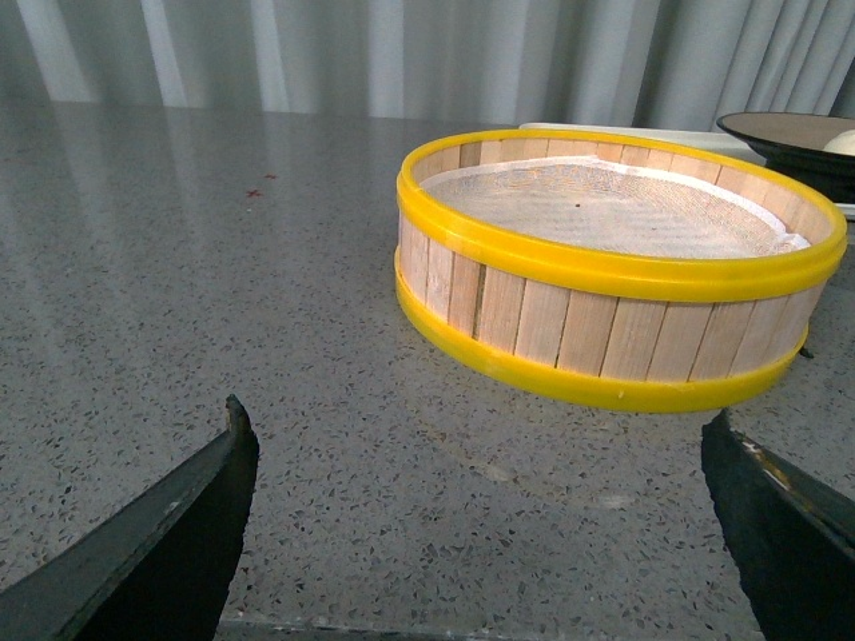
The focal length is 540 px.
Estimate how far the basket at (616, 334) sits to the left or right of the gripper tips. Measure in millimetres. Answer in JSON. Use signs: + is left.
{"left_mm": -63}

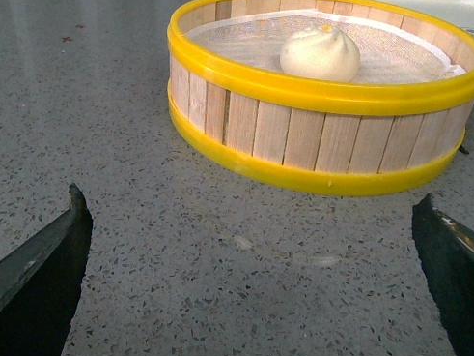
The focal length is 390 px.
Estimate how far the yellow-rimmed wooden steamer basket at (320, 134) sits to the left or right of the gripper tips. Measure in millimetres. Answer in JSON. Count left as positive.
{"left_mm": -46}

